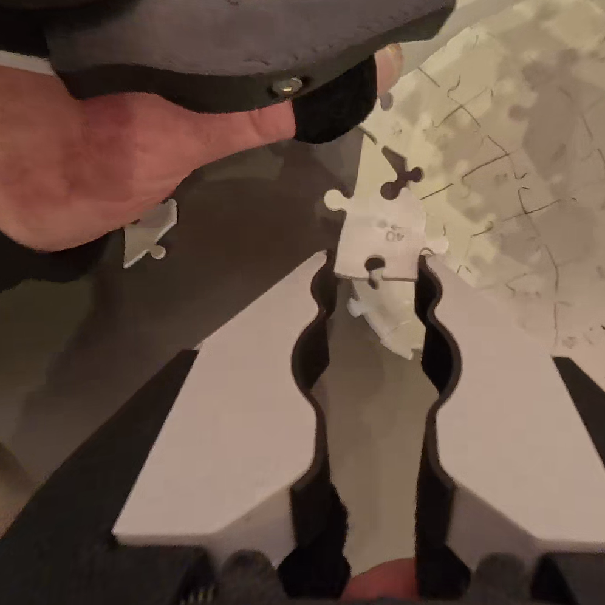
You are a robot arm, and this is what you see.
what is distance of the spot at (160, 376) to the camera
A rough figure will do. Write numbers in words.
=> Nine centimetres.
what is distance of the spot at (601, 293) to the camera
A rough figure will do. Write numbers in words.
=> Thirteen centimetres.
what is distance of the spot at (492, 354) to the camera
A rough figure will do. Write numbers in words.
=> Nine centimetres.
